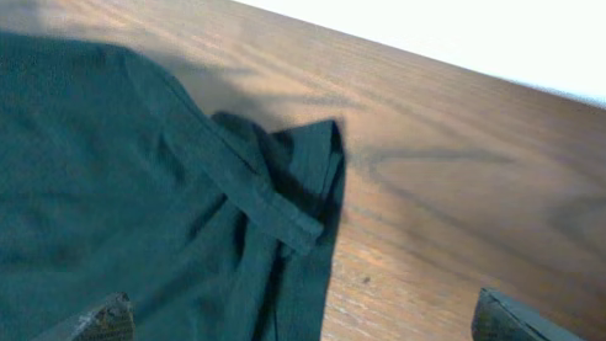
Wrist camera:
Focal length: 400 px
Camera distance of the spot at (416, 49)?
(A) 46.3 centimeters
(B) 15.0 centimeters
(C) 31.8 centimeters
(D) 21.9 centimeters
(C)
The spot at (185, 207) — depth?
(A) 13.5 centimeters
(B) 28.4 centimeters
(B)
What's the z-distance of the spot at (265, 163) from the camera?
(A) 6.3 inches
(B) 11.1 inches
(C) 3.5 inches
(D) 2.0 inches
(B)
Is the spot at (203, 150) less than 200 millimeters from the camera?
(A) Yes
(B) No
(B)
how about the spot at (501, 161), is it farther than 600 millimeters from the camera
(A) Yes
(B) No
(B)
